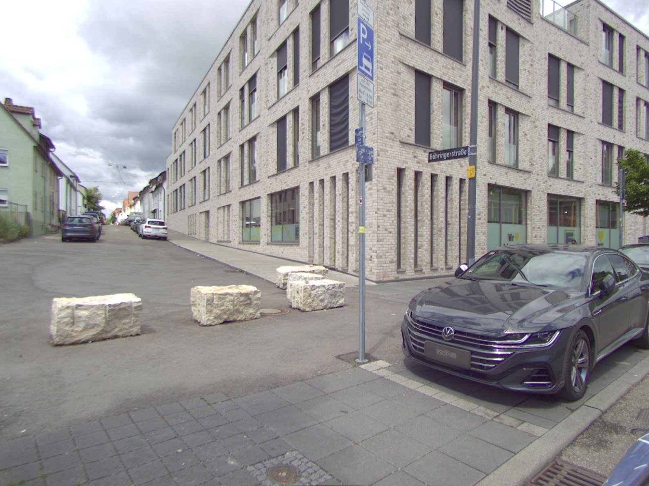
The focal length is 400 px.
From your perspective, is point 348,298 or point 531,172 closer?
point 348,298

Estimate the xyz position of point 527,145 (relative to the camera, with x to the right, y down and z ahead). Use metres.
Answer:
(9.30, -4.32, 18.35)

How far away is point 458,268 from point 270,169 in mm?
15914

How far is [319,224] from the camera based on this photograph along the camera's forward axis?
15.8 meters

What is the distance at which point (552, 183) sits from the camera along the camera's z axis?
64.6ft

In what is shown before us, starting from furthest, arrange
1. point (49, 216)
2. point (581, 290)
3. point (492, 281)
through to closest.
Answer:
1. point (49, 216)
2. point (492, 281)
3. point (581, 290)

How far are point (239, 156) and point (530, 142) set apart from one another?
16.1 m

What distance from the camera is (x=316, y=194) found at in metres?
15.8

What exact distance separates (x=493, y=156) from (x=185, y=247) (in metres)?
17.5

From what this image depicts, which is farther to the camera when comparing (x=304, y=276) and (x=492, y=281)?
(x=304, y=276)

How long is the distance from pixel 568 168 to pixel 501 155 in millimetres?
5812

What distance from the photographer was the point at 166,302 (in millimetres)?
7495

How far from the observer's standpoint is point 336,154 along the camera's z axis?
14.6 m

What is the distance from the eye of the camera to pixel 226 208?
27.8 m

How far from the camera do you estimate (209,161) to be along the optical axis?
31884mm

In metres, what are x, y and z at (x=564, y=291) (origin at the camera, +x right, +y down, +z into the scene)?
(2.43, 0.48, 4.09)

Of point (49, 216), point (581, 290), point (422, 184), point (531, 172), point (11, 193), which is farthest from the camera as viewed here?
point (49, 216)

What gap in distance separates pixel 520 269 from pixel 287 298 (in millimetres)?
4404

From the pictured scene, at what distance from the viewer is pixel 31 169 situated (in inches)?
1058

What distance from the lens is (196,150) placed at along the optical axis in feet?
118

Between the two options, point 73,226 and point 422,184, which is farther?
point 73,226

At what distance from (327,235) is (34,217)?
23568 mm

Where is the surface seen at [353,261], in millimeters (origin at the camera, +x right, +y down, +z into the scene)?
(966, 596, 13630)
